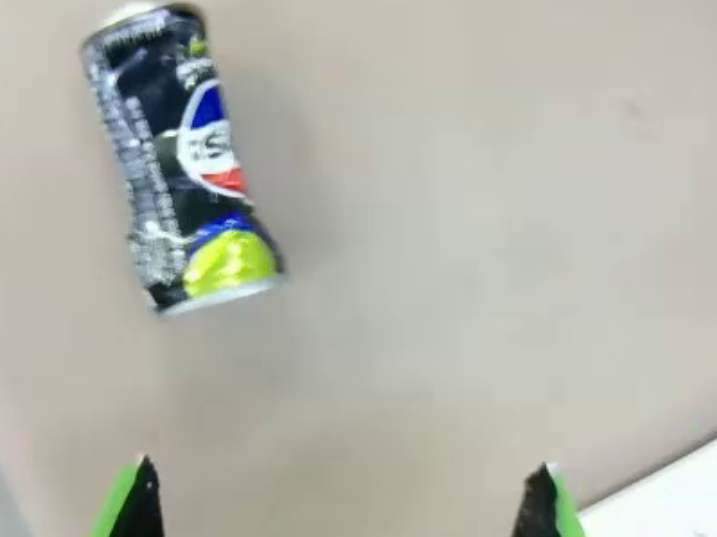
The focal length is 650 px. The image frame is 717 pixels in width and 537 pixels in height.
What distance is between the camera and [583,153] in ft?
0.864

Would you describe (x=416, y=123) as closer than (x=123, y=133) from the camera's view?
No

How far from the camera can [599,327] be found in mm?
262

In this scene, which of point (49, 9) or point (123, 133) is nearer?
point (123, 133)

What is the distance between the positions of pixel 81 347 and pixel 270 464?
0.094 m

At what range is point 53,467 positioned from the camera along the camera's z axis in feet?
0.837

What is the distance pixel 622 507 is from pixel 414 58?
0.205 meters

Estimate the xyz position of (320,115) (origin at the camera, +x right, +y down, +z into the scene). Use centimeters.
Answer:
(-1.5, -6.2, 26.1)

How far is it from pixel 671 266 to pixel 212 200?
193mm

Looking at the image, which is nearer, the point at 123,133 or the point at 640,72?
the point at 123,133

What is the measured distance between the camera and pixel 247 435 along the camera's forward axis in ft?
0.844

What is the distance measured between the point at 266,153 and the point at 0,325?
0.139 meters

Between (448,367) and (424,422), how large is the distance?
2.5 cm

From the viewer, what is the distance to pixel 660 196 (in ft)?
0.866

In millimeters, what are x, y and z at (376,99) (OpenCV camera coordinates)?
(8, -69, 262)

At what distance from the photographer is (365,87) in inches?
10.32

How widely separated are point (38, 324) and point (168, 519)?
102 millimetres

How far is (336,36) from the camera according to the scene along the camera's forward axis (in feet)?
0.861

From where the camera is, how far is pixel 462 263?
26.1 centimetres

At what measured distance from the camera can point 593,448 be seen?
261 mm

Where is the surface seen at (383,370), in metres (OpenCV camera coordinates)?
(0.010, 0.041, 0.259)
